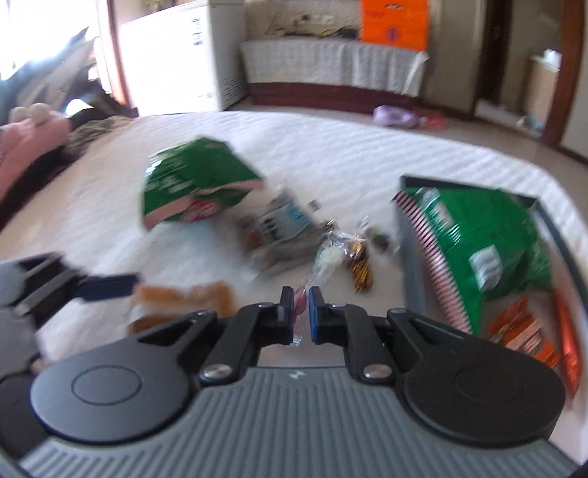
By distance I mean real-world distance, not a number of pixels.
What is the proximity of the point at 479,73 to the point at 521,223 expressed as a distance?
2.195m

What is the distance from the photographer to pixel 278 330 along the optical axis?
91 millimetres

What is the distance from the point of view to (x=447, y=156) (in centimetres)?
35.7

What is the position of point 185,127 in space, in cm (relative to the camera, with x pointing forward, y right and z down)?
(46.2, -21.5, -19.0)

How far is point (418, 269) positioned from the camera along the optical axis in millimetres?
171

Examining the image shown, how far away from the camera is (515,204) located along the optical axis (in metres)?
0.155

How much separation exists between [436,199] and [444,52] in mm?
2109

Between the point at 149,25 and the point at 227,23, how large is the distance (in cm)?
61.4

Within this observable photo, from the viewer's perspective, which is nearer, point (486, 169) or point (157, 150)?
point (486, 169)

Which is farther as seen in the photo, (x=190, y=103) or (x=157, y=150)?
(x=190, y=103)

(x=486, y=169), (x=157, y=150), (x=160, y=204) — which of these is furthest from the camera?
(x=157, y=150)

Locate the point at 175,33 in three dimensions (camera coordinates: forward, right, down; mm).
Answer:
(1410, -869, -1362)

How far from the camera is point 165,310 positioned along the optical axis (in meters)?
0.142

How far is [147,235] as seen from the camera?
248 millimetres

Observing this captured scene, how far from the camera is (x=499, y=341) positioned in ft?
0.440

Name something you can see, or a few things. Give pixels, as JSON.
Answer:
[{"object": "small pink-red candy wrapper", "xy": [299, 299]}]

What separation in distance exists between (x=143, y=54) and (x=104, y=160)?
1.926 metres

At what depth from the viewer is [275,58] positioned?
1618 millimetres
